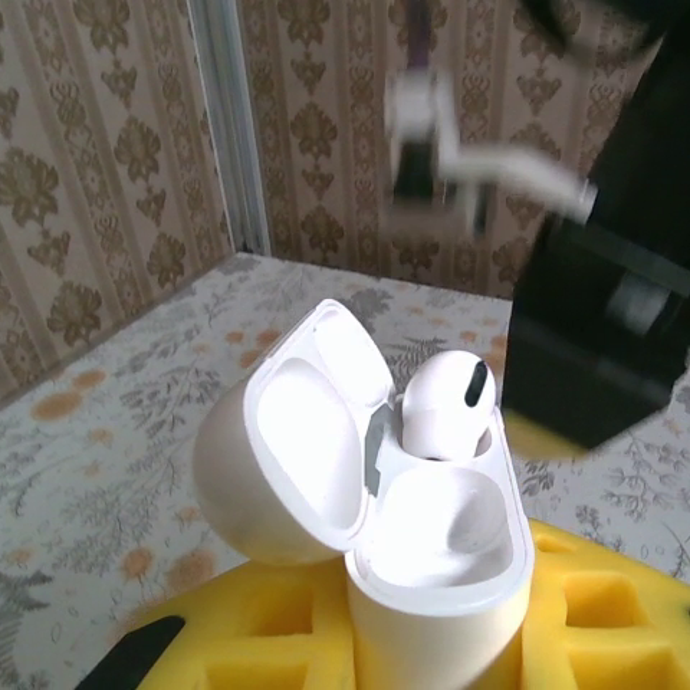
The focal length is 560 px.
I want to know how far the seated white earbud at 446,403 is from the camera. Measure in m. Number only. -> 0.09
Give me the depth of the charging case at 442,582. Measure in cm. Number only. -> 6
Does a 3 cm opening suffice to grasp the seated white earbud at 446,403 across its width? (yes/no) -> Yes
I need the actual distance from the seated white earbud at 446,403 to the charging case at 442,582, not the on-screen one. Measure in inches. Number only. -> 1
